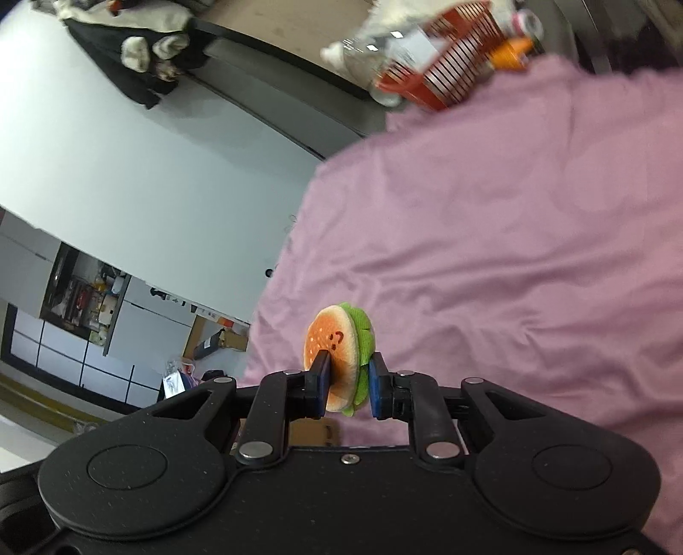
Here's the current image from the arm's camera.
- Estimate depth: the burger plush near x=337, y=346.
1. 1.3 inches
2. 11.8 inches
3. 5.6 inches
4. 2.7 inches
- 3. 5.6 inches
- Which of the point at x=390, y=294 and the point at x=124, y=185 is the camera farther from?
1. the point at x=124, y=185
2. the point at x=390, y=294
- 1. the point at x=124, y=185
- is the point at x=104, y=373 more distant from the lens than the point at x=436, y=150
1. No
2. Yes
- 2. Yes
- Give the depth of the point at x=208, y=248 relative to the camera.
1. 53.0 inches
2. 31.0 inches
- 1. 53.0 inches
